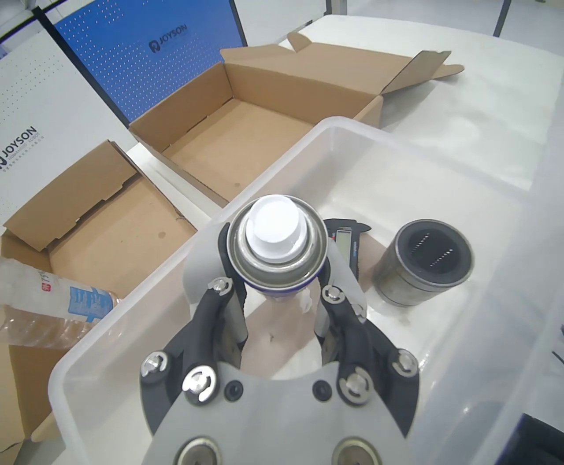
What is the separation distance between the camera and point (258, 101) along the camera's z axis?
0.387 metres

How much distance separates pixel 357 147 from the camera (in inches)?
7.17

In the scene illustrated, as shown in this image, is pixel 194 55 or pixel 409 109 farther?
pixel 194 55

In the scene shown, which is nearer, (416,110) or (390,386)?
(390,386)

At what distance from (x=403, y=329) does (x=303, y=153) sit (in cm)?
17.7

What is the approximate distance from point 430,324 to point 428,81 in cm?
40.5

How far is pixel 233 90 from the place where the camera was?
16.28 inches

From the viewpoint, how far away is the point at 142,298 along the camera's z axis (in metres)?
0.142

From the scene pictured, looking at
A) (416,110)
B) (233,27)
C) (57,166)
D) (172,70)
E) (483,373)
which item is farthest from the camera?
(233,27)

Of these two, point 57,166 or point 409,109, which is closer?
point 409,109

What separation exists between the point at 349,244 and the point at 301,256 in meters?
0.128

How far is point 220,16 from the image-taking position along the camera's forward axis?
183.6 centimetres

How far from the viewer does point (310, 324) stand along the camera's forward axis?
0.199m

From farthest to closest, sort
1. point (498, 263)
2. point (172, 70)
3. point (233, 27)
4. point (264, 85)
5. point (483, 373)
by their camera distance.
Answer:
point (233, 27) → point (172, 70) → point (264, 85) → point (498, 263) → point (483, 373)

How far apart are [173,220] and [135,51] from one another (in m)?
2.233

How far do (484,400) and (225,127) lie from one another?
487 mm

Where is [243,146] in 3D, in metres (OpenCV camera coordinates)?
(-0.056, -0.157, 0.346)

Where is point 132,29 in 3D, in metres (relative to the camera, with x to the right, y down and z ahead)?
(-1.135, -1.665, 1.491)

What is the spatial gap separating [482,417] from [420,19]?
114.0cm

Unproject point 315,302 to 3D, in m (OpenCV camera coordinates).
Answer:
(0.038, 0.060, 0.208)

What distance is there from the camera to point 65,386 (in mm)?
121

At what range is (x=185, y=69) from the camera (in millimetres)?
1919

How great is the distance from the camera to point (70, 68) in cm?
137.1
